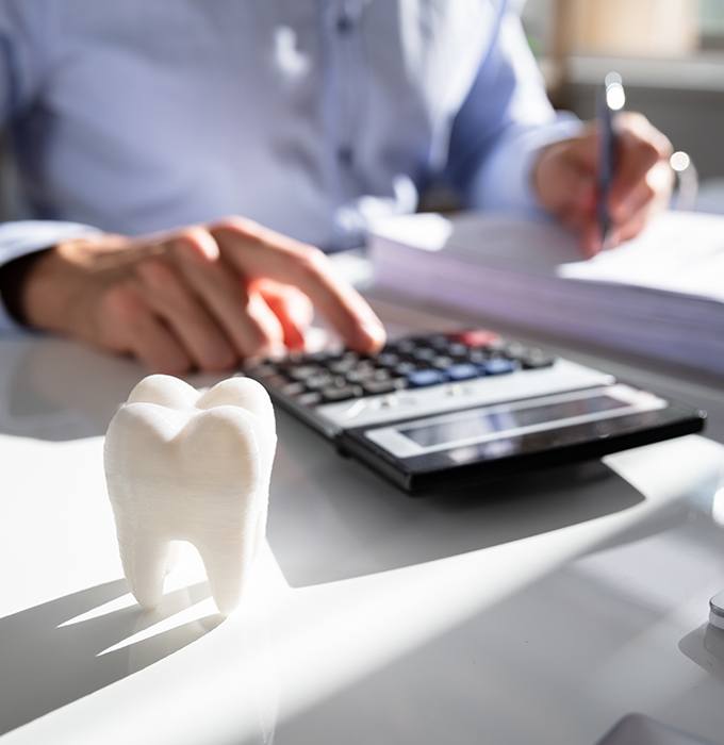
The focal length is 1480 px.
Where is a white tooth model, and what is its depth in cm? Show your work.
Pixel: (190, 481)
Endpoints: (155, 605), (198, 392)
Size in the image = √((198 - 155)² + (605 - 392)²) = 217 px
True size ≈ 7.4 cm
Depth = focal length × true size / size in the image = 1480 × 7.4 / 217 = 50.5 cm
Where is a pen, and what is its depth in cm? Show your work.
Pixel: (607, 147)
Endpoints: (603, 247), (611, 72)
Size in the image = √((611 - 603)² + (247 - 72)²) = 175 px
True size ≈ 11.0 cm
Depth = focal length × true size / size in the image = 1480 × 11.0 / 175 = 93.0 cm
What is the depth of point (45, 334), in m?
0.861
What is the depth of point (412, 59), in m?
1.170
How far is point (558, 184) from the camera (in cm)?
102.8
